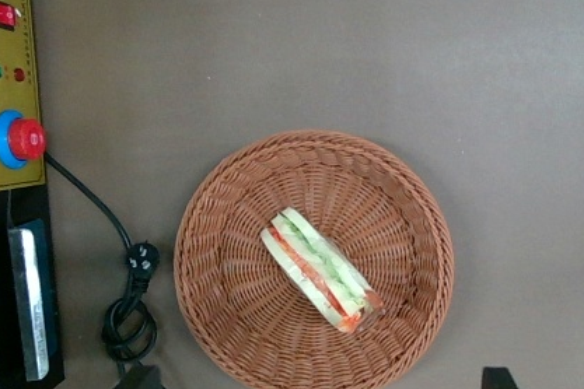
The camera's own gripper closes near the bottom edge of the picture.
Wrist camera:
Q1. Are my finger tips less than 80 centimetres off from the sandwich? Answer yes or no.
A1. Yes

